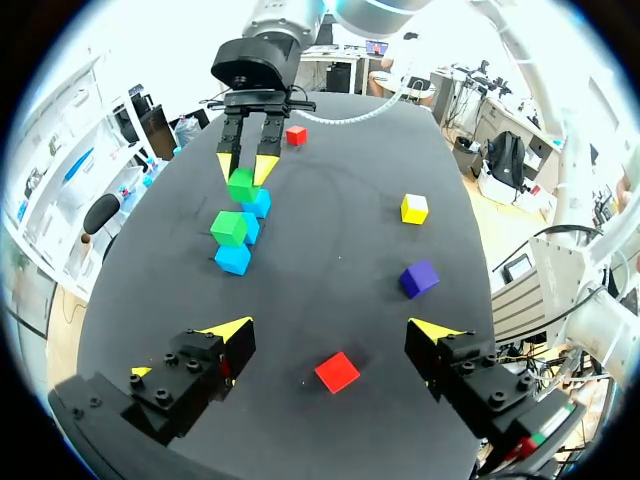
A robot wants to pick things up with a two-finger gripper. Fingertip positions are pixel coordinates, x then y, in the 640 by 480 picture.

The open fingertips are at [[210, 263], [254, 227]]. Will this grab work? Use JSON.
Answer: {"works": true}

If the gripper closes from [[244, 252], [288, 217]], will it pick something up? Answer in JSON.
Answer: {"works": false, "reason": "finger_hits_object"}

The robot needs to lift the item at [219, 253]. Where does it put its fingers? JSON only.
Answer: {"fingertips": [[213, 242], [251, 247]]}

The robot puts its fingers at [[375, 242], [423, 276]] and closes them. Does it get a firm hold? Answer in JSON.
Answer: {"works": false, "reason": "finger_hits_object"}

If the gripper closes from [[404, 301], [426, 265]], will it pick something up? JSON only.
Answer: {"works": true}

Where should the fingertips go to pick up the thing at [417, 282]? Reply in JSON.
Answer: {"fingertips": [[399, 263], [435, 299]]}

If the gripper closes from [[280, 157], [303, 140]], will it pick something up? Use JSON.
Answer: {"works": false, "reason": "finger_hits_object"}

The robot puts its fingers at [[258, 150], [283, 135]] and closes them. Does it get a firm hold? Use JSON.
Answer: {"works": false, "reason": "misses"}

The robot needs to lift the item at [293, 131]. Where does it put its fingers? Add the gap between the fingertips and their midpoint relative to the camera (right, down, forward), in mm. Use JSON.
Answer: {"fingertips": [[281, 141], [311, 137]], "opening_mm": 63, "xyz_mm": [-68, -220, 396]}

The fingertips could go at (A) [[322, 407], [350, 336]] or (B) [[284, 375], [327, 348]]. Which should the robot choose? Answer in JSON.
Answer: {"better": "A", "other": "finger_hits_object"}

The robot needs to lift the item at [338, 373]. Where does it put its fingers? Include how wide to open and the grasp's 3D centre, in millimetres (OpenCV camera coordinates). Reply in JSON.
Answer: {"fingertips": [[314, 386], [357, 356]], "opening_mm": 53, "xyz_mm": [7, 126, 181]}

